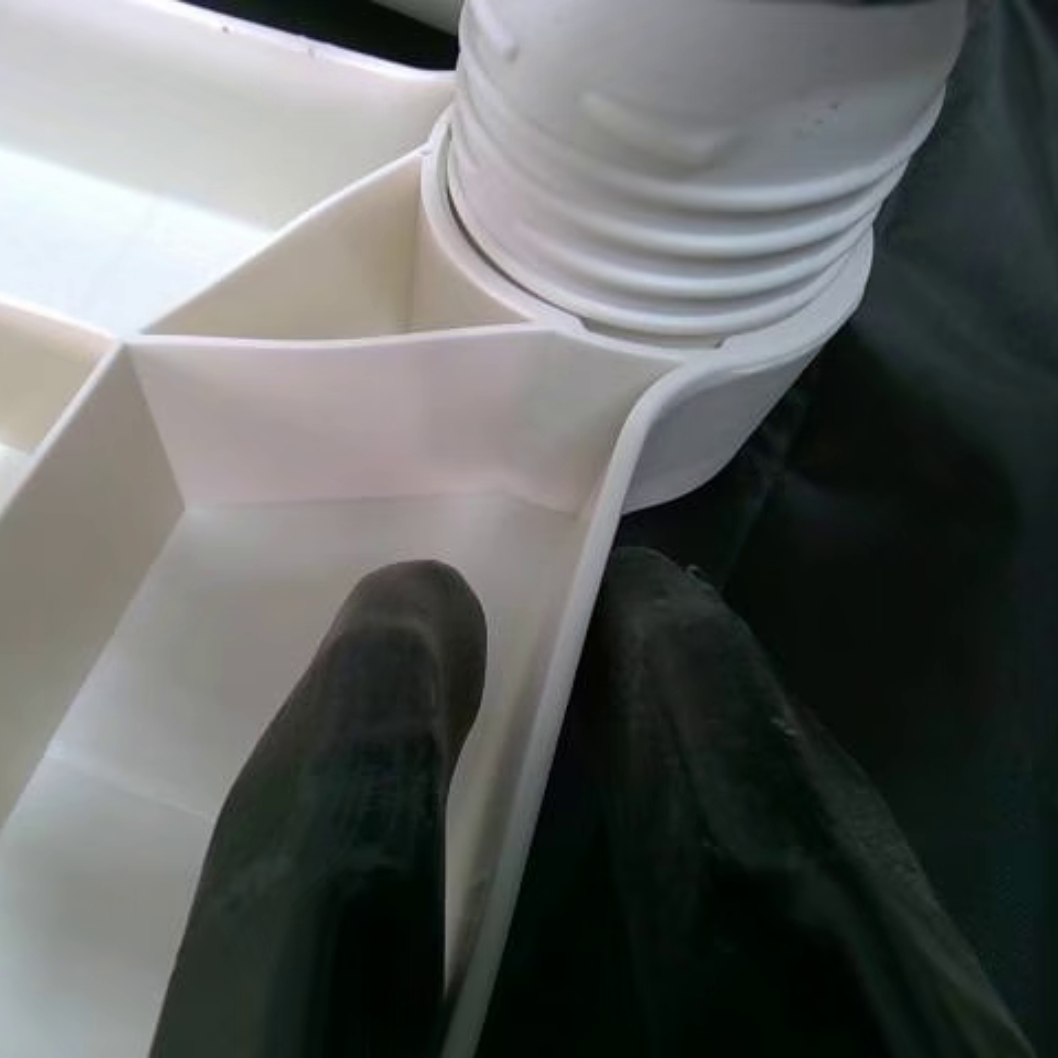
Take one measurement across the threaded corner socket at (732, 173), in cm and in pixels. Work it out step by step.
True span ≈ 4.8 cm
Edge pixels: (448, 173), (902, 173)
Span in the image = 902 - 448 = 454 px
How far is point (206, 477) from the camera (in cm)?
13.8
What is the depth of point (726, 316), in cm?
9.8
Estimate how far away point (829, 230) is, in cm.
8.9
